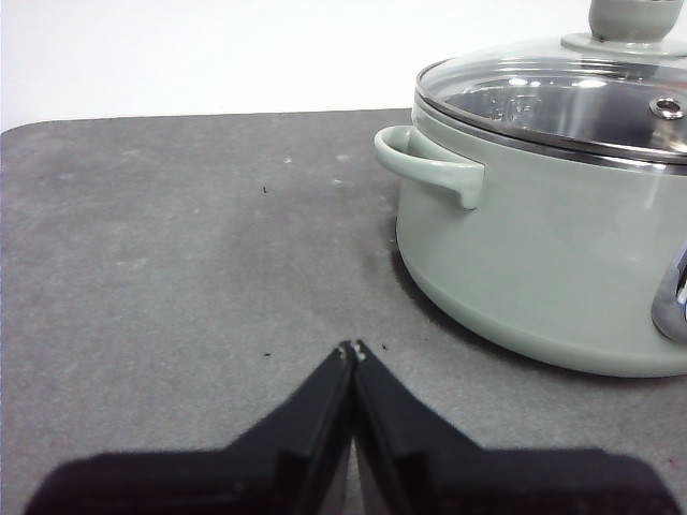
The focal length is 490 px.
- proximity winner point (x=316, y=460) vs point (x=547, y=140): point (x=316, y=460)
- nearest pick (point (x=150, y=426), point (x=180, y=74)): point (x=150, y=426)
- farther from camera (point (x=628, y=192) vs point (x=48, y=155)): point (x=48, y=155)
